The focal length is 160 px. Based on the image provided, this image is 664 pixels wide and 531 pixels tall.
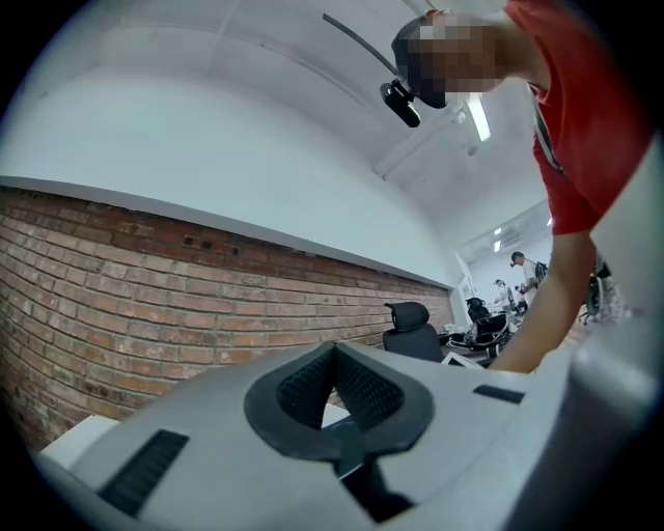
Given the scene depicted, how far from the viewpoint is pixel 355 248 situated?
35.61 inches

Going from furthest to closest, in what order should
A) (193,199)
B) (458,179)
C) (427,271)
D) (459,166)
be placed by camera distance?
(458,179)
(459,166)
(427,271)
(193,199)

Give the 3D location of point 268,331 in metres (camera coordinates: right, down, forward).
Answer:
(-0.252, 0.263, 0.565)

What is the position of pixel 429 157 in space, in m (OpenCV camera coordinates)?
(1.543, -1.723, 1.966)

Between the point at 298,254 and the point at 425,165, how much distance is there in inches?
105.94

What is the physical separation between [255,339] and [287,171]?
86.7 centimetres

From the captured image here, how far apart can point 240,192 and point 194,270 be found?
1.178 feet

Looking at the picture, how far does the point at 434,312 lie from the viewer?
1.741 metres

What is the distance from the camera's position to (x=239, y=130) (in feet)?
2.251

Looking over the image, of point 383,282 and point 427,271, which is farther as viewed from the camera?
point 427,271

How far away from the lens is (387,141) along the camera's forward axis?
177.0cm

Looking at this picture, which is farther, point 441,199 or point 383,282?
point 441,199

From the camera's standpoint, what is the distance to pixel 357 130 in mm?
1614

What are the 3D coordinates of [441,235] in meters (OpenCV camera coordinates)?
(2.251, -0.599, 2.816)

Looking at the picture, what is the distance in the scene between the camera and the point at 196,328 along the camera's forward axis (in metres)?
0.413

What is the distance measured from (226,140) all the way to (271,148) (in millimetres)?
272

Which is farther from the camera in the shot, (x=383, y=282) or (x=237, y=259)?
(x=383, y=282)

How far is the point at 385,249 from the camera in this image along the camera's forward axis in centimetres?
114.5

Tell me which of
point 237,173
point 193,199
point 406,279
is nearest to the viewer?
point 193,199

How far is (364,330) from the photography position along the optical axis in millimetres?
891

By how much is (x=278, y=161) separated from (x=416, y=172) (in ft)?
8.038

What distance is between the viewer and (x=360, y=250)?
3.053ft

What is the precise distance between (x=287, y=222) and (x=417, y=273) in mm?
1290
